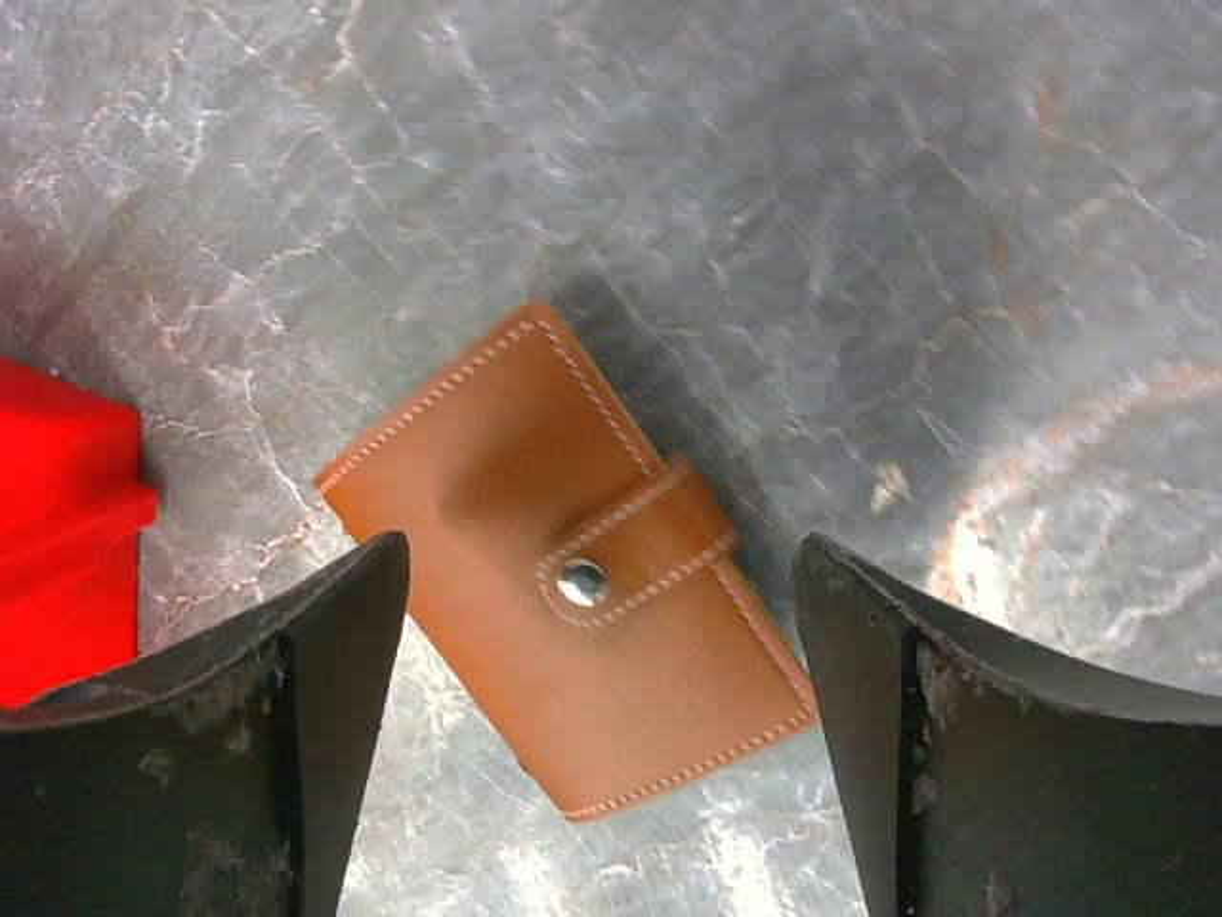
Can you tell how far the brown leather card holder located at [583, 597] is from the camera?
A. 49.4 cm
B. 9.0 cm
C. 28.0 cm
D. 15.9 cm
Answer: D. 15.9 cm
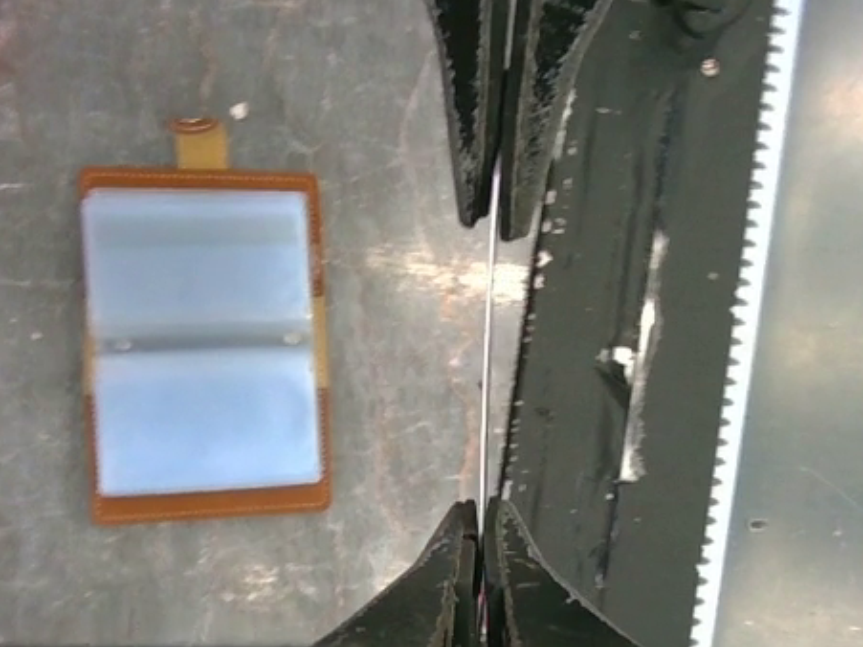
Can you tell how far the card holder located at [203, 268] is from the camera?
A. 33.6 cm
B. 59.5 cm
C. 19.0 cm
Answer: A. 33.6 cm
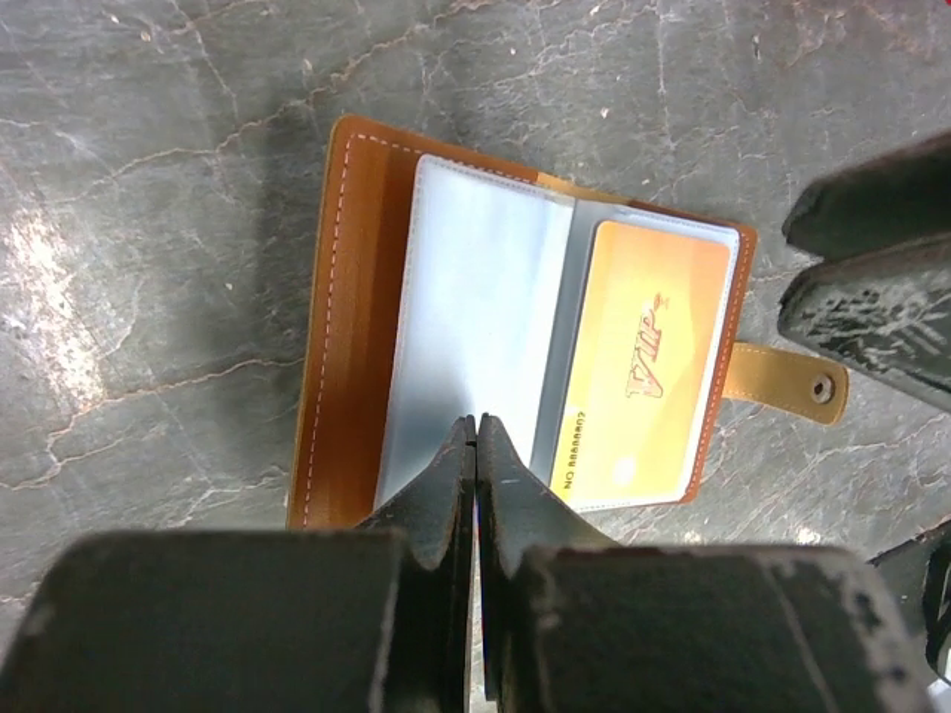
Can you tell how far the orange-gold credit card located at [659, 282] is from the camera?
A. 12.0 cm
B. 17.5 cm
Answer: B. 17.5 cm
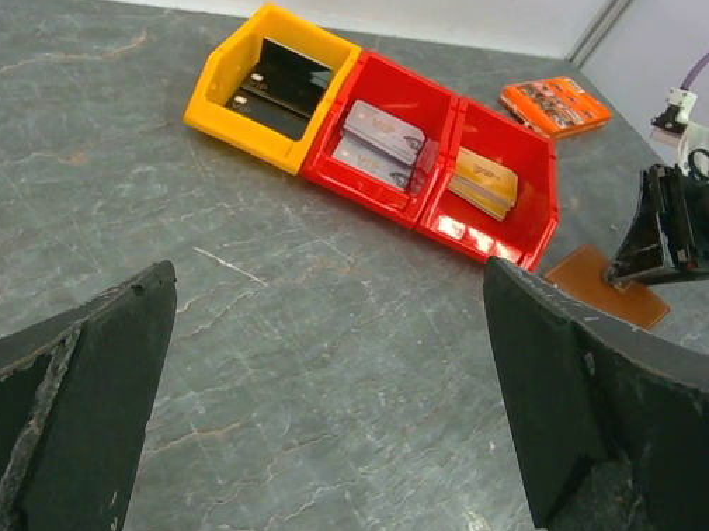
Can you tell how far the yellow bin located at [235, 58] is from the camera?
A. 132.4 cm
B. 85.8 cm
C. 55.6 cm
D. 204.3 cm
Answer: C. 55.6 cm
